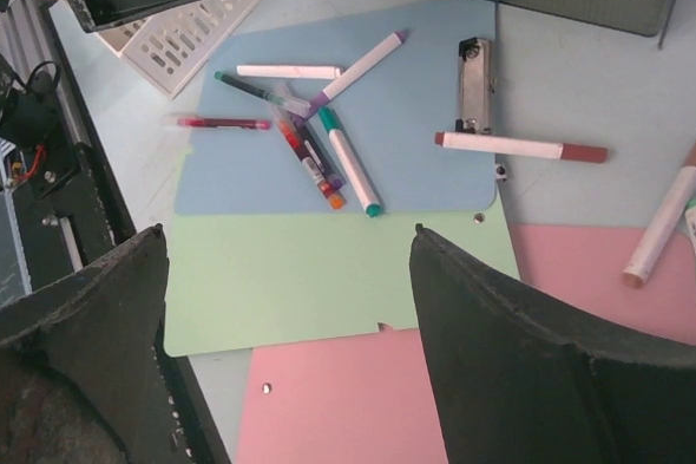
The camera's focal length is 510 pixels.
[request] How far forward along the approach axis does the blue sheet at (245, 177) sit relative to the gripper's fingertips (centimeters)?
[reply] 23.4 cm
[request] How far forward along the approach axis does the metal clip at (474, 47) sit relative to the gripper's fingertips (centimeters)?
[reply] 28.3 cm
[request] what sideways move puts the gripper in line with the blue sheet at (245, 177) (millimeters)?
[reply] Left by 44 mm
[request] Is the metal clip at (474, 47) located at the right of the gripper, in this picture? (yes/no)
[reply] Yes
